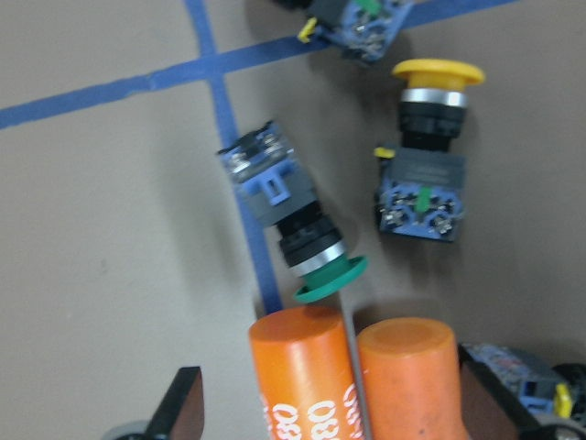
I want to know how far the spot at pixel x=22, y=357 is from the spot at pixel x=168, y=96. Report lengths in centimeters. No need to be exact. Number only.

17

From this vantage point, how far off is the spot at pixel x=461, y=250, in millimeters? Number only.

219

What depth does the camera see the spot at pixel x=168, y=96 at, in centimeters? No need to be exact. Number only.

22

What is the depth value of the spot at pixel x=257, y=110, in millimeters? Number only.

215

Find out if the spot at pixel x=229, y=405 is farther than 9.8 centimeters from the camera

Yep

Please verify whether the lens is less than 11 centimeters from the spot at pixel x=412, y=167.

Nope

